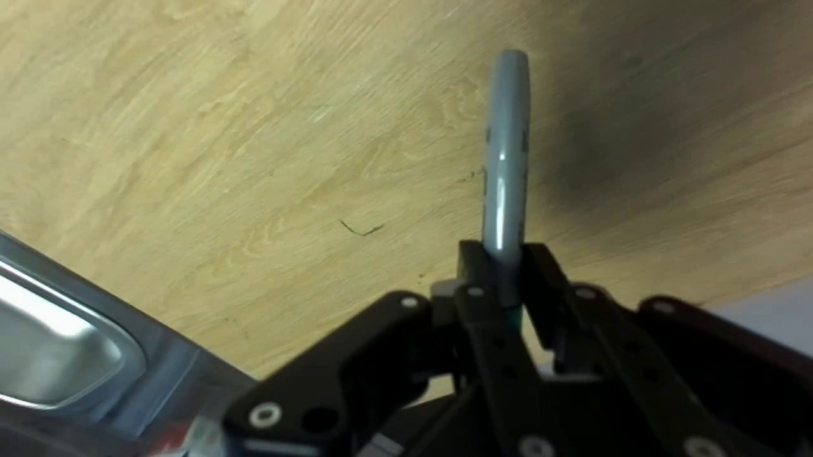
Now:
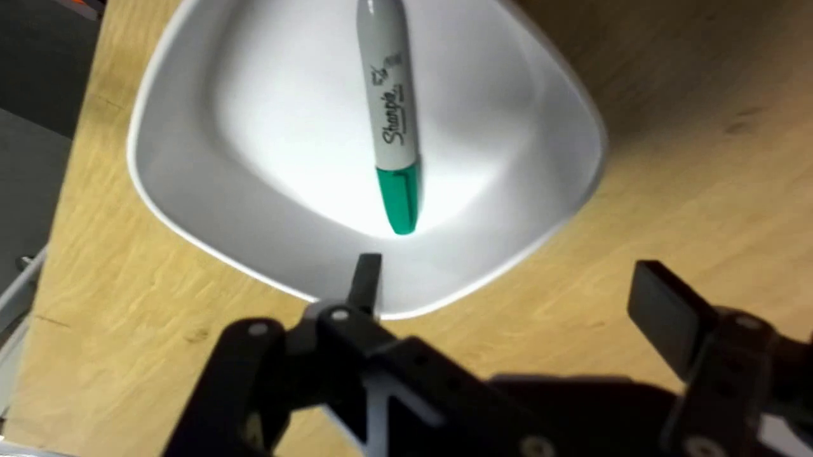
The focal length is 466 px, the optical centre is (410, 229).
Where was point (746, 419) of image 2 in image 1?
on the gripper
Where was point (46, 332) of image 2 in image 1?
out of view
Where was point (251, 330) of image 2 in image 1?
on the gripper
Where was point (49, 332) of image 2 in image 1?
out of view
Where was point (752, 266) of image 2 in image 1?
out of view
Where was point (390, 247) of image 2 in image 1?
out of view
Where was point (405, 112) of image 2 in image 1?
out of view
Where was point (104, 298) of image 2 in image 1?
out of view
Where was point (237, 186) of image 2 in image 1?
out of view
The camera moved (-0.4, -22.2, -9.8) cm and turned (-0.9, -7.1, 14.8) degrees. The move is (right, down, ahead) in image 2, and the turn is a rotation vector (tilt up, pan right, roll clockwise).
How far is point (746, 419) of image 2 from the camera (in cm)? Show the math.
Same point in image 1: it moves with the camera, so can't triangulate
Depth ≈ 7.6 cm
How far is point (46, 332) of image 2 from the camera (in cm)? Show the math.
Same point in image 1: out of view, so can't triangulate
Depth ≈ 38.1 cm
